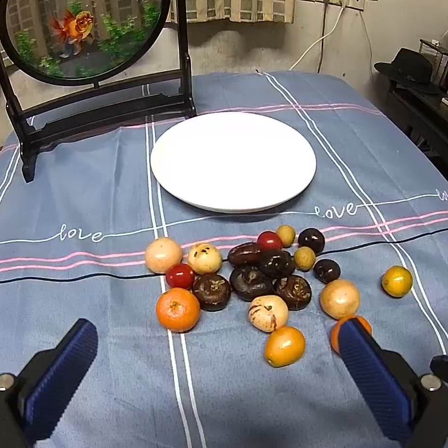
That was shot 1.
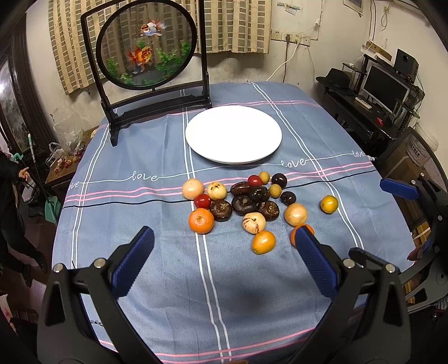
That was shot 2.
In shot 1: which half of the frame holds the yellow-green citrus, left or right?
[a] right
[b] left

[a]

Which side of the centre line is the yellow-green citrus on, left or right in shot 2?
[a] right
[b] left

[a]

